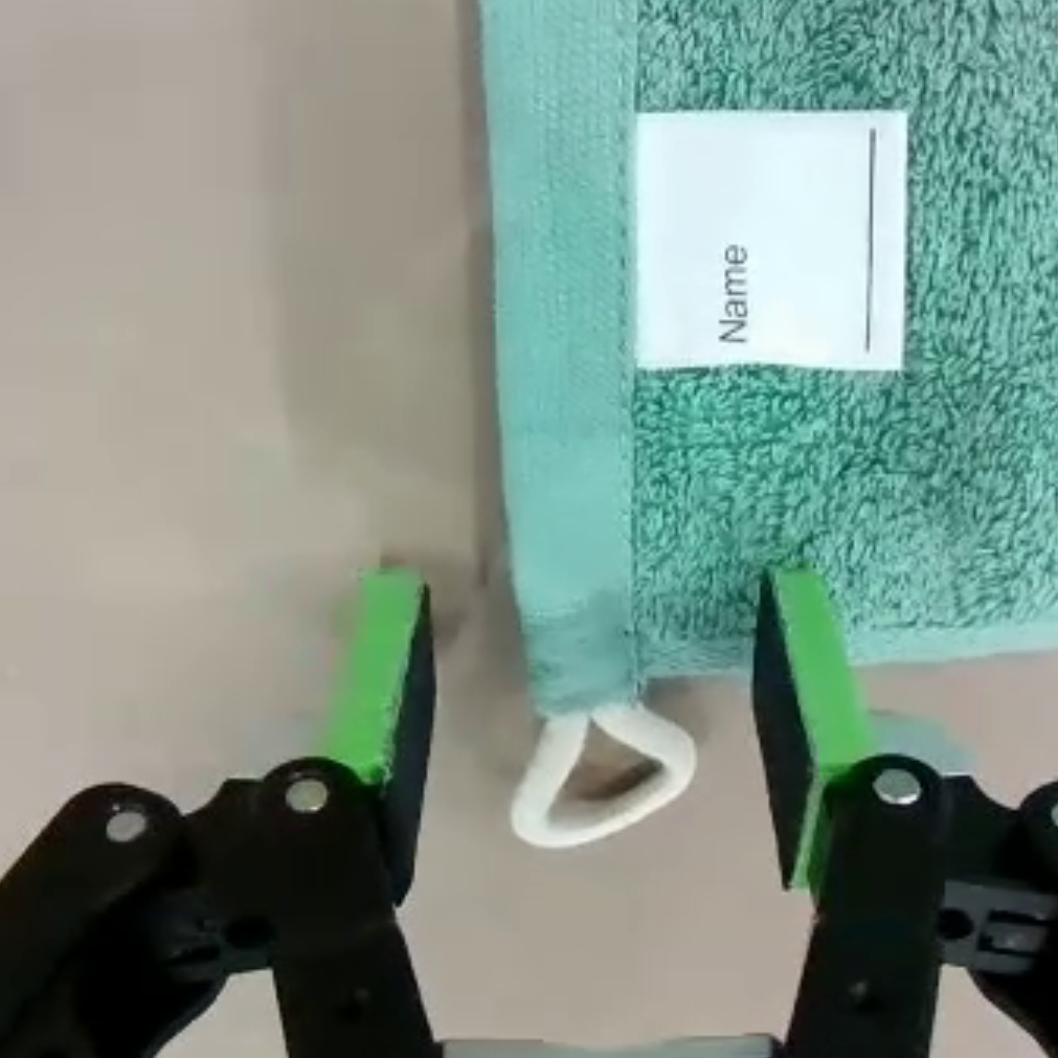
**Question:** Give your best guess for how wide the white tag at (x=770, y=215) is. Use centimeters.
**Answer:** About 3.4 centimeters.

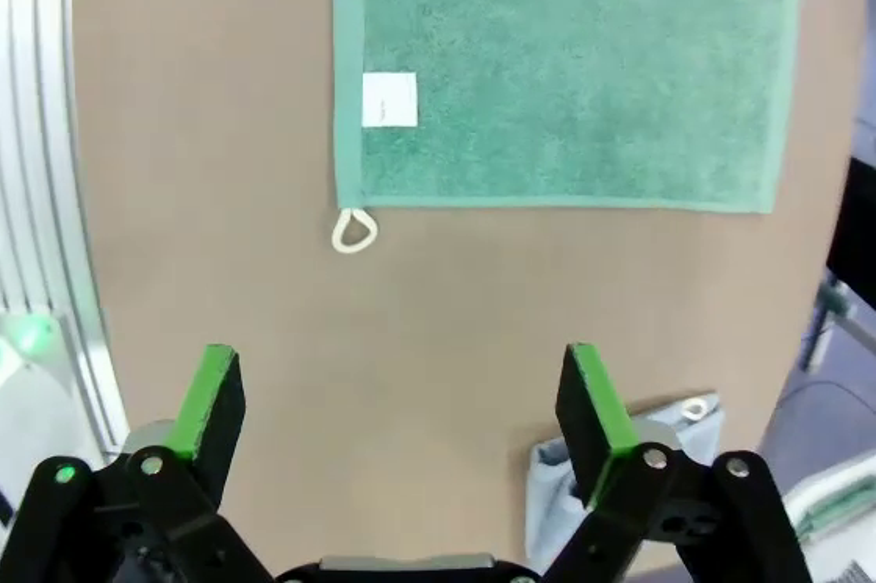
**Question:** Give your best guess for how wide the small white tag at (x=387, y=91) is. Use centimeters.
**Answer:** About 3.2 centimeters.

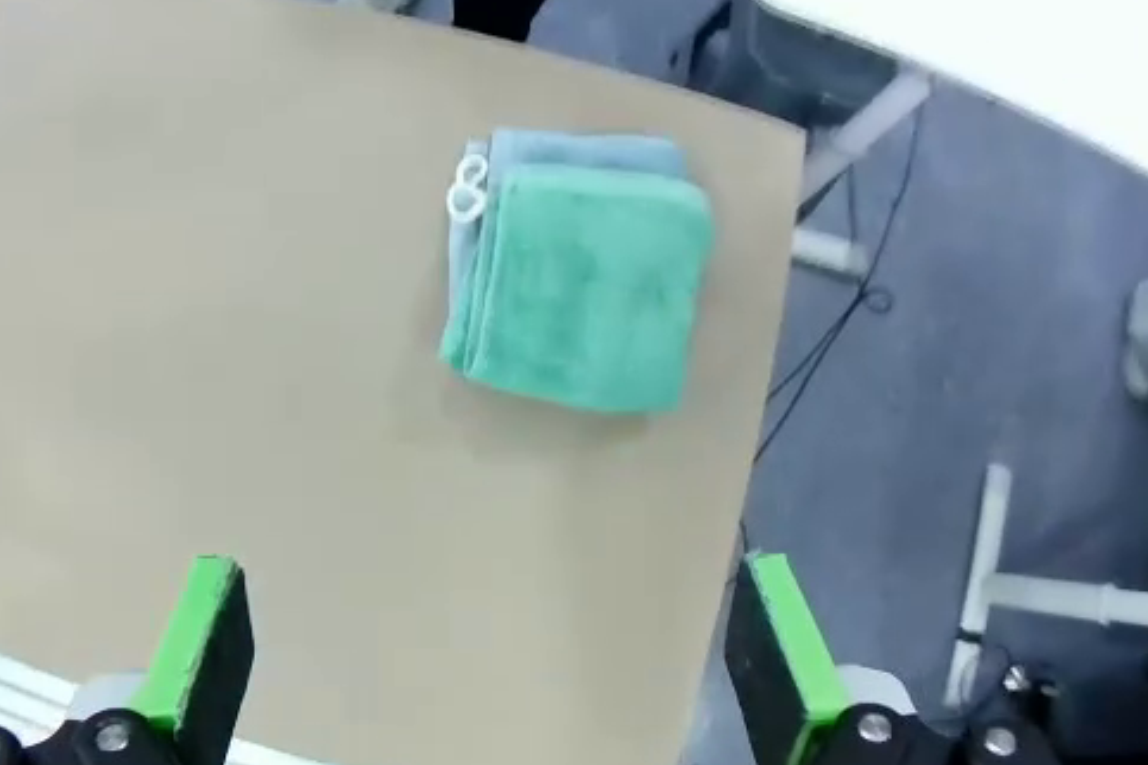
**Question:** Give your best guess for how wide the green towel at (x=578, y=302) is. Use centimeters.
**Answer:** About 16.4 centimeters.

